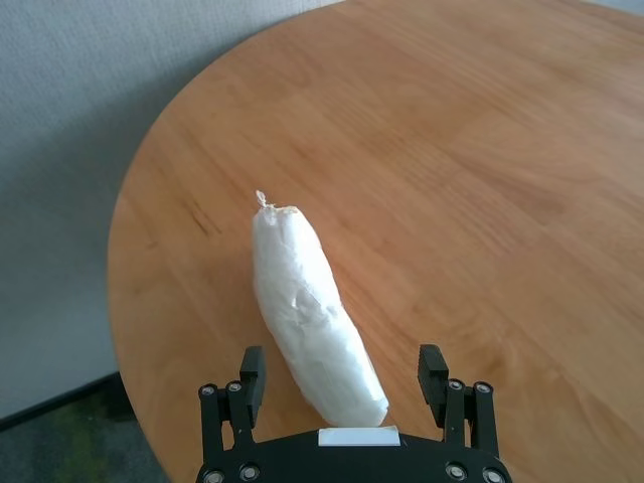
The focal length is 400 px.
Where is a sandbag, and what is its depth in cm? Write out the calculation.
Pixel: (310, 307)
Endpoints: (269, 329), (340, 299)
Span in the image = sqrt((340 - 269)^2 + (329 - 299)^2) = 77 px
Physical span ≈ 4.2 cm
Distance from the camera = focal length * physical span / span in the image = 400 * 4.2 / 77 = 21.8 cm
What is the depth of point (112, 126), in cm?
46.7
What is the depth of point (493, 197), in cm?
29.6
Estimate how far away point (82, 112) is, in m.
0.440
